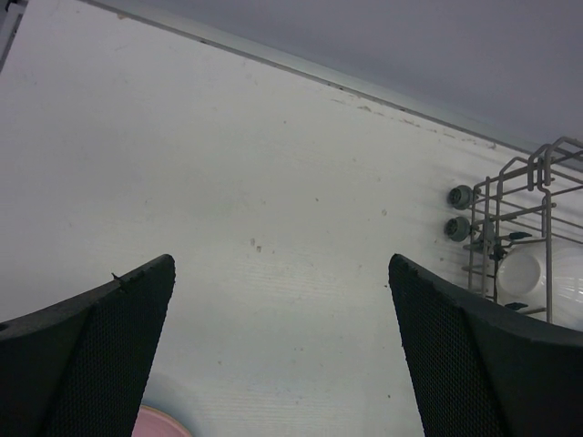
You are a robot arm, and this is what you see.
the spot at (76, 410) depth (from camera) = 3.2 in.
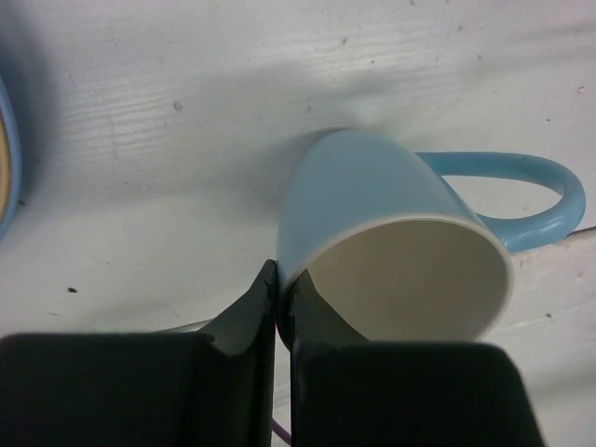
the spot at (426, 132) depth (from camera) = 8.3 in.
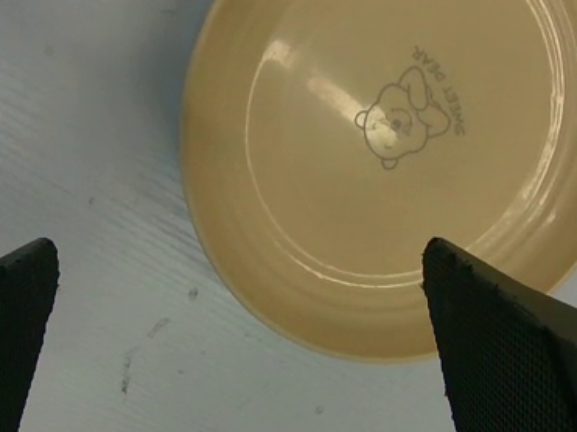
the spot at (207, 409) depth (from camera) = 11.5 in.
